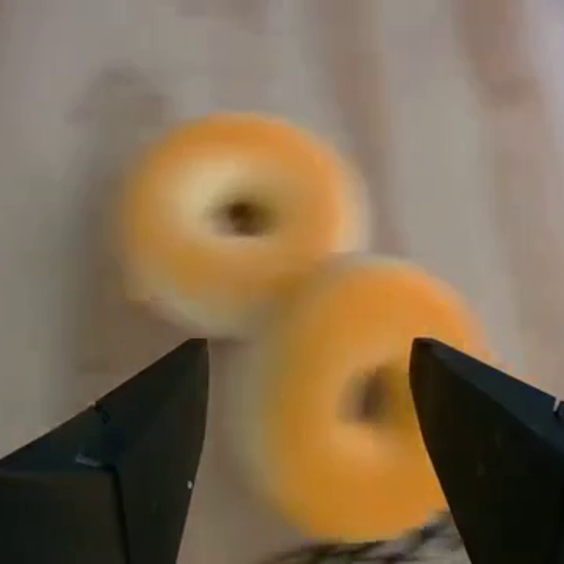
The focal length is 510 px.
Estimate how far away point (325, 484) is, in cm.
13.6
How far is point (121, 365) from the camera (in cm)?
17.2
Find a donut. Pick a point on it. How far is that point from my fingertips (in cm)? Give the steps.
Where the fingertips would meet: at (322, 365), depth ≈ 10.9 cm
Donut: at (242, 206), depth ≈ 17.5 cm
Ahead = object depth - fingertip depth = 17.5 - 10.9 = 6.6 cm
Right of the fingertips ≈ -2.1 cm
Down from the fingertips ≈ -4.3 cm
Total distance = sqrt(ahead^2 + right^2 + down^2) = sqrt(6.6^2 + (-2.1)^2 + (-4.3)^2) = 8.2 cm
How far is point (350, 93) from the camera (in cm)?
22.4
